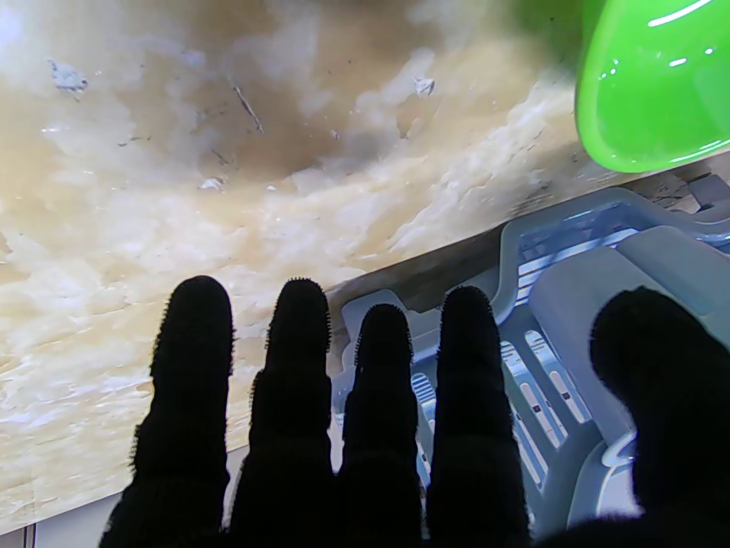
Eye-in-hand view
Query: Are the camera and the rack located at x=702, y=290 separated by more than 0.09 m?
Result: yes
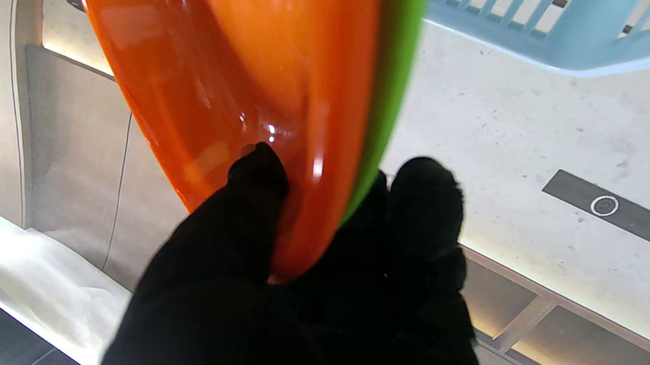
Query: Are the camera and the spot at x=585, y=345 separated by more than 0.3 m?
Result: yes
